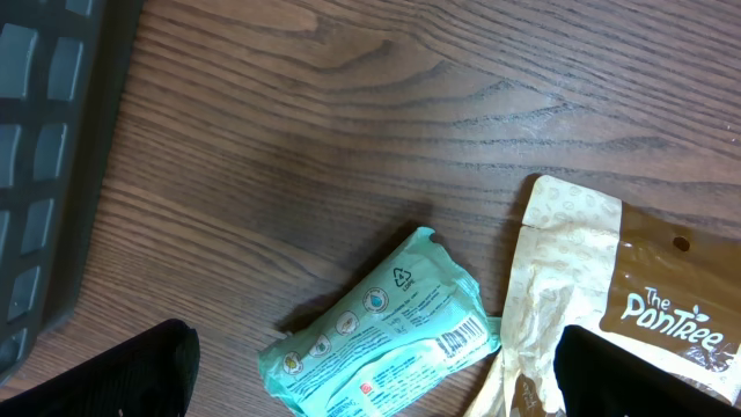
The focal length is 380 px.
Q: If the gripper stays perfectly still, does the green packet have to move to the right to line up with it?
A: No.
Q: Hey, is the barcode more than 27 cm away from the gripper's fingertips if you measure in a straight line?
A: No.
